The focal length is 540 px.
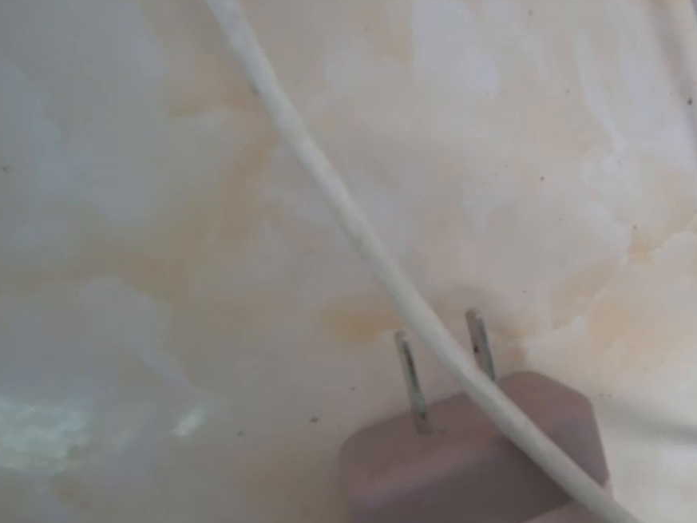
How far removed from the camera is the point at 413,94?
3.91 inches

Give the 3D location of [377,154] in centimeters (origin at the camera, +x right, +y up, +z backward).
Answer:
(0.6, 1.8, -9.9)

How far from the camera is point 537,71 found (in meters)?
0.101

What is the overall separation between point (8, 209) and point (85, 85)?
2.0cm

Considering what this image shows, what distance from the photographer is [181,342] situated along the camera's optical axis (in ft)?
0.320

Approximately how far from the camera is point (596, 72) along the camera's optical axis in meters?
0.102

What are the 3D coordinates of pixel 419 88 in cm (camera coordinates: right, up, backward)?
(1.4, 2.9, -9.9)

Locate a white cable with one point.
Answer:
(315, 156)

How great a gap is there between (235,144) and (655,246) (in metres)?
0.084

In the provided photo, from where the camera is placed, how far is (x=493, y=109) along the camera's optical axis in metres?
0.100

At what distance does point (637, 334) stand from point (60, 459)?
10.5cm

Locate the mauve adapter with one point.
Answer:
[473, 489]

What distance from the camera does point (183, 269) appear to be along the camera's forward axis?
0.097 metres

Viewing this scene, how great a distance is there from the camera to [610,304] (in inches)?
4.05

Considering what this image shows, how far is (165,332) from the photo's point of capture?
0.097 metres

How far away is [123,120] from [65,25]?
14mm
